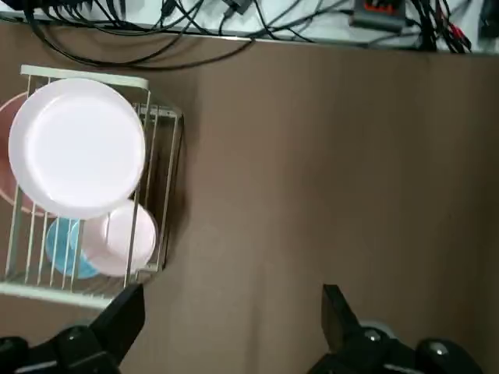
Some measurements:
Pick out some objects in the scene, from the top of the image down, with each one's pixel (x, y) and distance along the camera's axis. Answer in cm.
light pink bowl: [9, 109], 45.8 cm
white plate: [76, 146], 40.7 cm
blue bowl: [61, 230], 50.0 cm
white plate: [105, 239], 49.4 cm
white wire dish rack: [98, 291], 44.9 cm

